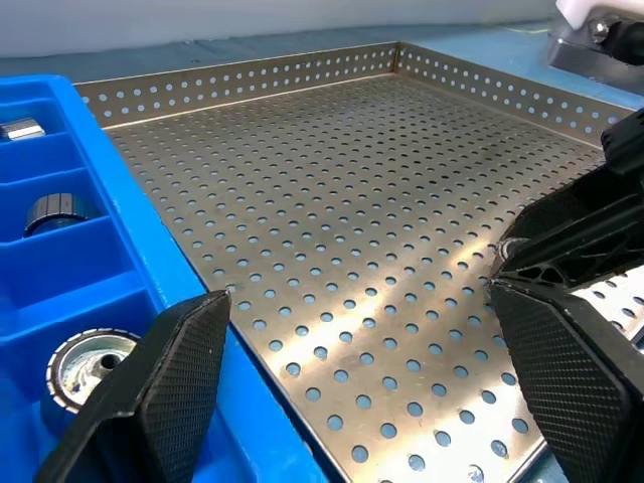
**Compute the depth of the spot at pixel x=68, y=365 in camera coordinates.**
12.6 cm.

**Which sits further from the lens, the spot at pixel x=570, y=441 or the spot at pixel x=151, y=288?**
The spot at pixel x=151, y=288.

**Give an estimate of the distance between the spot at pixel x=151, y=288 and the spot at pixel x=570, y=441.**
12.2 cm.

